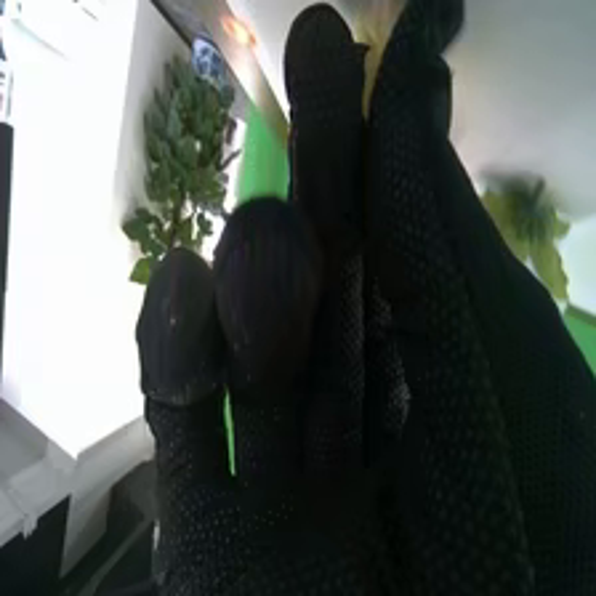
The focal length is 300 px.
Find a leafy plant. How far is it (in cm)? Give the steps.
Location: (179, 147)
Opposite edges: (148, 168), (223, 182)
Size in pixels = √((223 − 148)² + (182 − 168)²) = 76 px
Physical size ≈ 66.4 cm
Depth = focal length × physical size ÷ size in pixels = 300 × 66.4 ÷ 76 = 262.1 cm
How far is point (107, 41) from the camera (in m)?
2.31
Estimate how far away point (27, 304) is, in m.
2.46
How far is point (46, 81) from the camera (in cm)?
211.9
